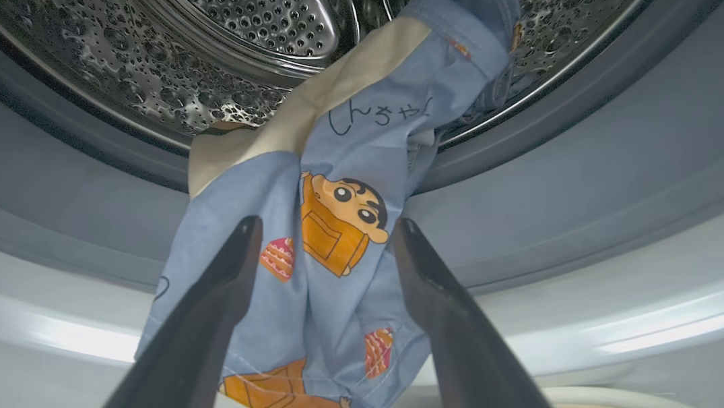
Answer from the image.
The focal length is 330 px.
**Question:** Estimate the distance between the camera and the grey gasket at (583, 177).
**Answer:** Looks like 11.3 centimetres.

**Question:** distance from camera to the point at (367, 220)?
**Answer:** 12.7 centimetres.

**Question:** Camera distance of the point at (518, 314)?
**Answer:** Estimated at 17.6 centimetres.

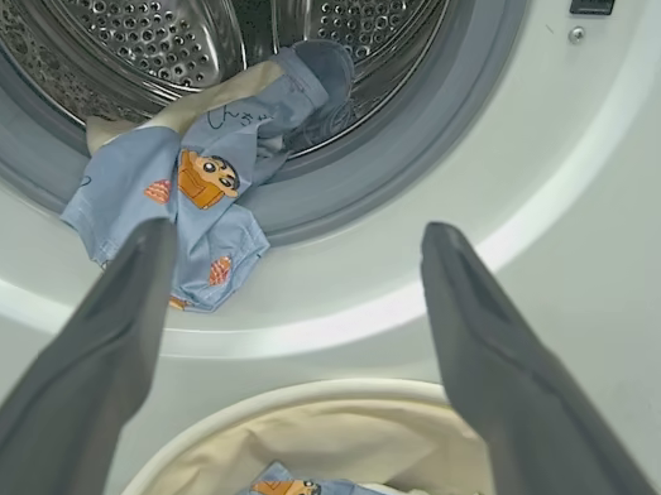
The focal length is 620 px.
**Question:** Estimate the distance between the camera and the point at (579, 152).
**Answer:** Looks like 35.6 centimetres.

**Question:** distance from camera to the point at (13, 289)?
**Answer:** 40.2 centimetres.

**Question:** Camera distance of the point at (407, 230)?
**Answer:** Estimated at 39.8 centimetres.

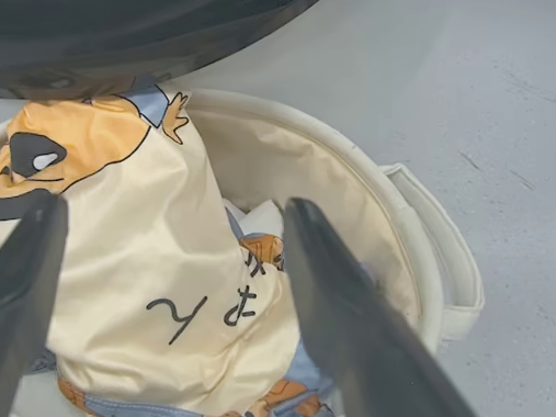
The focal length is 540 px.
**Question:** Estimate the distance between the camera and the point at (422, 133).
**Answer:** Looks like 76.0 centimetres.

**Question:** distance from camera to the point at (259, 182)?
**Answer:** 45.7 centimetres.

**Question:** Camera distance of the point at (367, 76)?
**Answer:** Estimated at 42.4 centimetres.

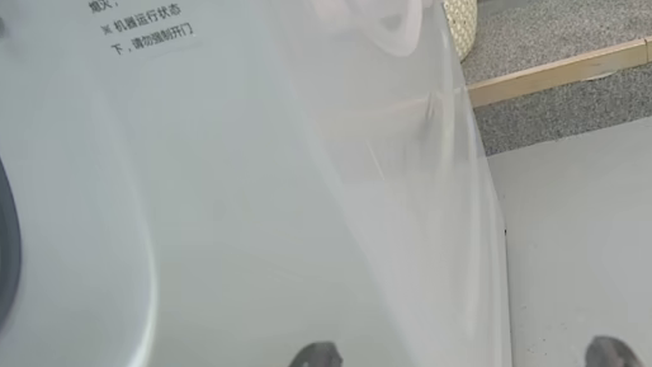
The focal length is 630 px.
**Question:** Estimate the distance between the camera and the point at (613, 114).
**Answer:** Looks like 88.7 centimetres.

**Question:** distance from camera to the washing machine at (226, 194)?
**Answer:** 26.1 centimetres.

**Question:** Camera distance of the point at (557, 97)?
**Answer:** Estimated at 89.2 centimetres.

